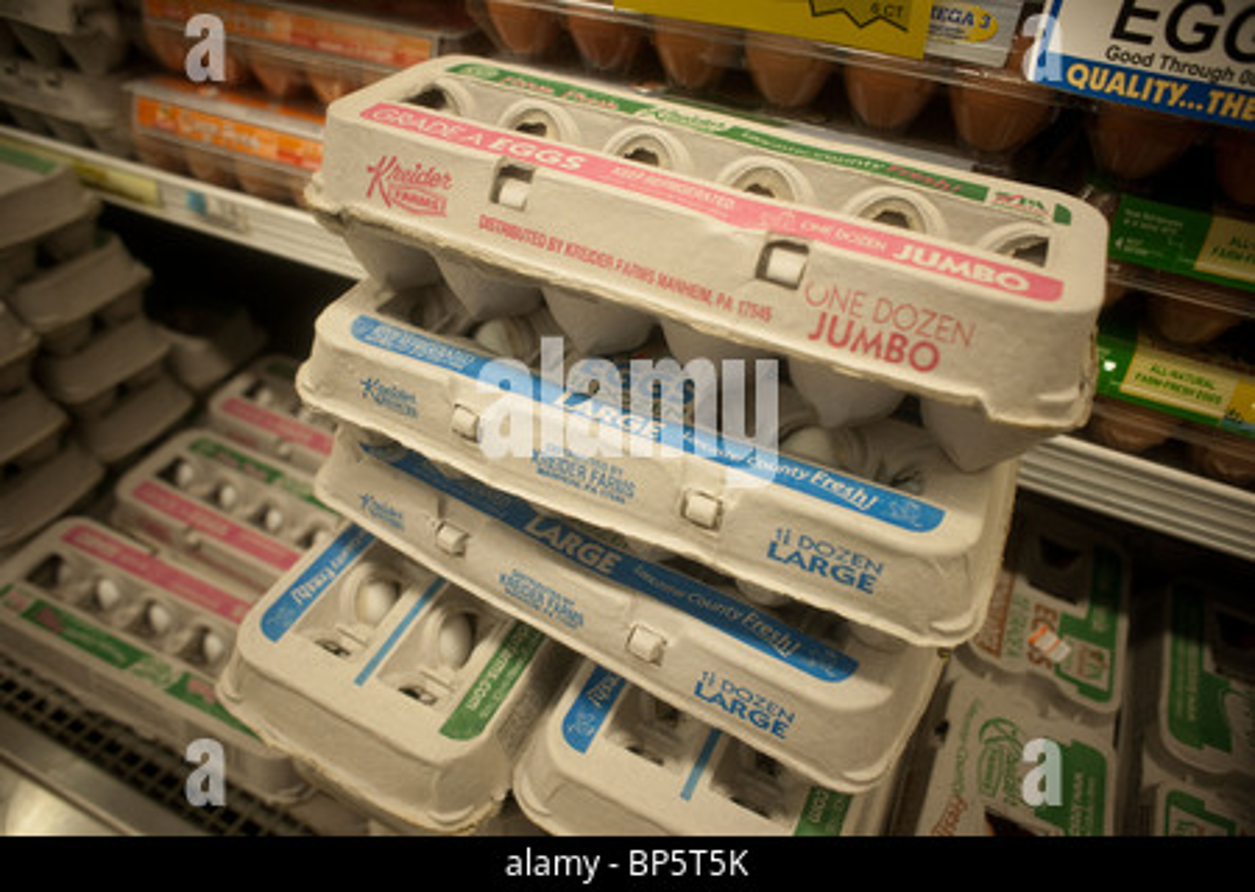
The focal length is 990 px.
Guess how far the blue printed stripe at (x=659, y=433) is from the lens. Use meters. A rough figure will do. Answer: 0.42 meters.
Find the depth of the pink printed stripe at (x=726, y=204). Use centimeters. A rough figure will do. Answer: 37 centimeters.
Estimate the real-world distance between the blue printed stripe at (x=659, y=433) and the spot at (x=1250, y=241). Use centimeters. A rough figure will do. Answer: 27 centimeters.
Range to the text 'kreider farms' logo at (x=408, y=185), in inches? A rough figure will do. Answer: 16 inches.
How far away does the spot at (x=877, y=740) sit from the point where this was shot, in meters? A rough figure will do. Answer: 0.43 meters.
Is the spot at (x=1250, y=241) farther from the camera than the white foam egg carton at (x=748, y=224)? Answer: Yes.
